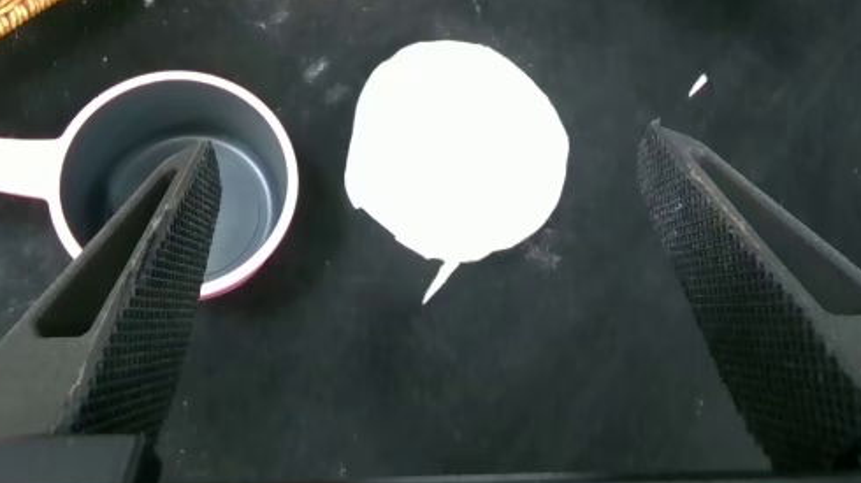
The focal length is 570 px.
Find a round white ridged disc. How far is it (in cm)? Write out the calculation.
Location: (457, 150)
Edge pixels: (385, 62), (516, 243)
Size in pixels = √((516 − 385)² + (243 − 62)²) = 223 px
True size ≈ 10.2 cm
Distance from the camera = focal length × true size ÷ size in pixels = 570 × 10.2 ÷ 223 = 26.1 cm
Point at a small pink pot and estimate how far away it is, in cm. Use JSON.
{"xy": [246, 195], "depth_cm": 26.4}
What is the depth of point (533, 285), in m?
0.28
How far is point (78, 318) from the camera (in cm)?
7.4
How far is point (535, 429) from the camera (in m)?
0.26
